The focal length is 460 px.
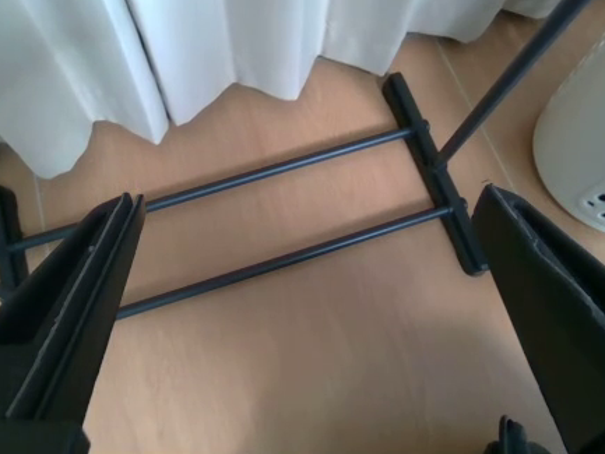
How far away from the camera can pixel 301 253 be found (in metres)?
0.793

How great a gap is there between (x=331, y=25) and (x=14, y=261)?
69.4cm

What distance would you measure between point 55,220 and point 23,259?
86 mm

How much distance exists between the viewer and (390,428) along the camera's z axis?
0.719 m

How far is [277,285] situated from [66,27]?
1.643 ft

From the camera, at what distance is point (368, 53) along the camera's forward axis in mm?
871

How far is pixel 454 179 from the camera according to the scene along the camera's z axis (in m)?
0.871

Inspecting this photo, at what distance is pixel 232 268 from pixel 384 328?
0.276m

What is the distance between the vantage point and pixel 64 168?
79.7 cm

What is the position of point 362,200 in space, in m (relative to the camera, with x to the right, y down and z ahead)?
(0.109, -0.049, 0.847)

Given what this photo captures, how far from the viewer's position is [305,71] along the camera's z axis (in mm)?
854

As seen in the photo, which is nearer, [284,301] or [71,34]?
[71,34]

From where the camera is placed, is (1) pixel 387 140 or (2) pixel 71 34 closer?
(2) pixel 71 34

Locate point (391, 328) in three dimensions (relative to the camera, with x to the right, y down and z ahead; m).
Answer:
(0.148, 0.170, 0.772)

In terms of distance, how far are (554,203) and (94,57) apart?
2.701ft

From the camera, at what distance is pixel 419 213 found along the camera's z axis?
0.829 meters

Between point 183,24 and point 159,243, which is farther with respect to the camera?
point 159,243

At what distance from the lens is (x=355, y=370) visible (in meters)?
0.745

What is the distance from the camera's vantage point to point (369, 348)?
2.489ft

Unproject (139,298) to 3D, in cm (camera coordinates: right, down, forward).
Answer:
(-27.8, 12.1, 76.2)

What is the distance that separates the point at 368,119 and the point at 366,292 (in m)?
0.343
